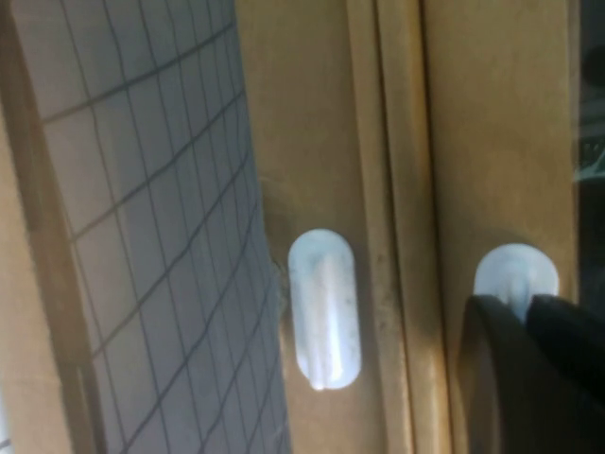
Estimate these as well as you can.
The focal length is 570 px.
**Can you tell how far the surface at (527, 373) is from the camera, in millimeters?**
76 millimeters

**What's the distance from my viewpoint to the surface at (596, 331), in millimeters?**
95 millimeters

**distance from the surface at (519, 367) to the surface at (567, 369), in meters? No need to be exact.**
0.01 meters

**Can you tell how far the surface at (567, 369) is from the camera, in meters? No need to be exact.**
0.08 meters

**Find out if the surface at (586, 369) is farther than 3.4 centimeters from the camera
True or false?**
True

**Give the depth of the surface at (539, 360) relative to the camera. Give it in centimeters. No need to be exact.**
8 centimeters

